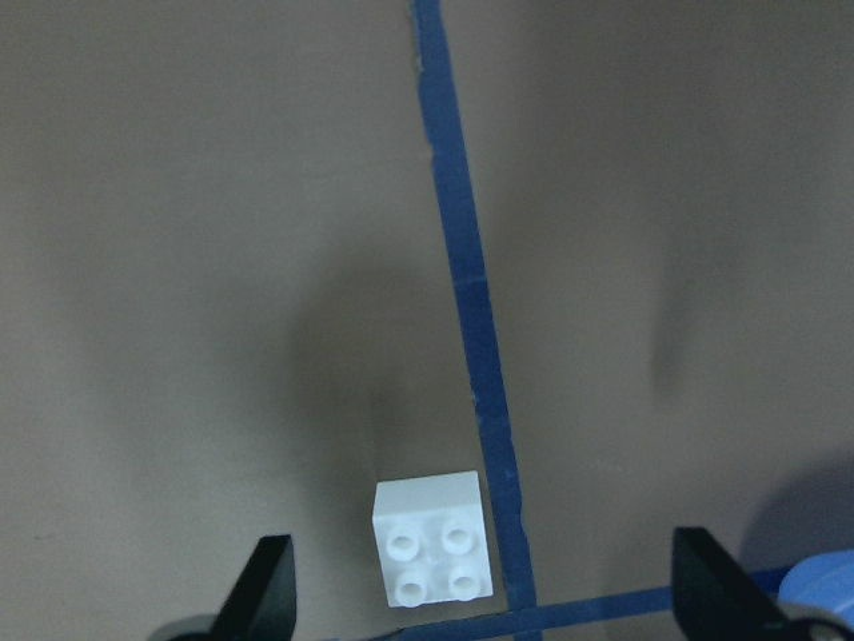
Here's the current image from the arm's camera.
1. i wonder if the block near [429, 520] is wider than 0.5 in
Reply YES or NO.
YES.
